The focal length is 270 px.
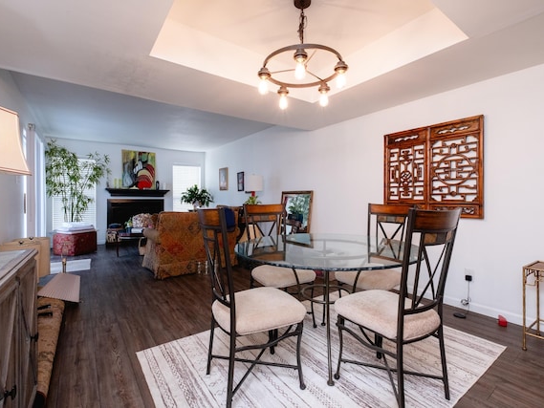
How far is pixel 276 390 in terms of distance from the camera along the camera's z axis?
5.57 ft

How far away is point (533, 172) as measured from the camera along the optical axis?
7.81 ft

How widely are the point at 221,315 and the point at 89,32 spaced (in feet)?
6.91

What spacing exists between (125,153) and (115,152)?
9.5 inches

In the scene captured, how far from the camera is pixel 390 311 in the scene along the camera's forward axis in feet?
5.13

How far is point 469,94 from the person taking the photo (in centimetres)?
275

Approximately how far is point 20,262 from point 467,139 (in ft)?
11.9

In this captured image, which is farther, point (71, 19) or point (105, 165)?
point (105, 165)

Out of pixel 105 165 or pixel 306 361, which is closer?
pixel 306 361

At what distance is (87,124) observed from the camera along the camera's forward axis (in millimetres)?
5578

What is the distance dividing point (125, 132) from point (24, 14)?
4.67 metres

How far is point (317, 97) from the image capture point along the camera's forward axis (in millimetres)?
3341

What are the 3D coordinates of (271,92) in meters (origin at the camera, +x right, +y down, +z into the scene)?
(-0.01, -1.22, 2.99)

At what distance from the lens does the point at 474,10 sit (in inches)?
64.9

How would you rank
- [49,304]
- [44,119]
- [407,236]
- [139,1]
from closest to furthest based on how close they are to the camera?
[407,236] < [139,1] < [49,304] < [44,119]

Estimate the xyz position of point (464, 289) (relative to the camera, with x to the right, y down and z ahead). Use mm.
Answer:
(2048, 915, 2854)

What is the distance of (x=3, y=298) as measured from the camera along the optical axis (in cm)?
102

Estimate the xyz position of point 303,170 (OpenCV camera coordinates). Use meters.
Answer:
(0.57, -0.60, 4.88)

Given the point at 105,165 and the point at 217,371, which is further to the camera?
the point at 105,165

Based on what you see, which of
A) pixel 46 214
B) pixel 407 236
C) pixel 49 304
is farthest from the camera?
pixel 46 214

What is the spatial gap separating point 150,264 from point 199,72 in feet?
10.2

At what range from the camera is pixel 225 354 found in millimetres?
2075

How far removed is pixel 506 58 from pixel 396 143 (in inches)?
51.6
